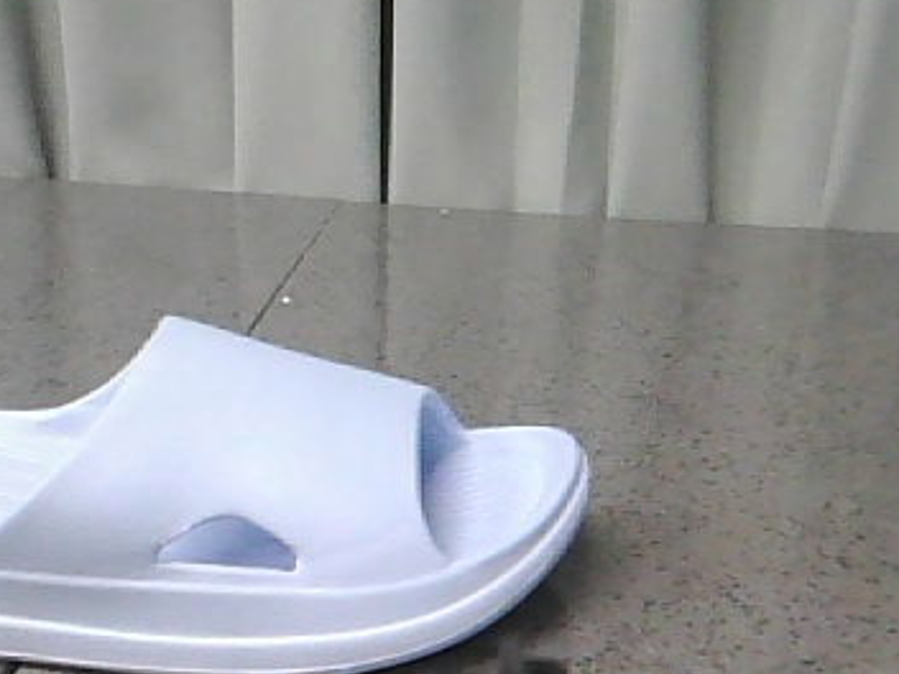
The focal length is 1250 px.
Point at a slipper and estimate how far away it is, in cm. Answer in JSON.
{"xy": [149, 519], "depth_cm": 28.2}
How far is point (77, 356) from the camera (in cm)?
48.1
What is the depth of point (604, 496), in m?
0.388
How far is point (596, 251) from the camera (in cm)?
65.8
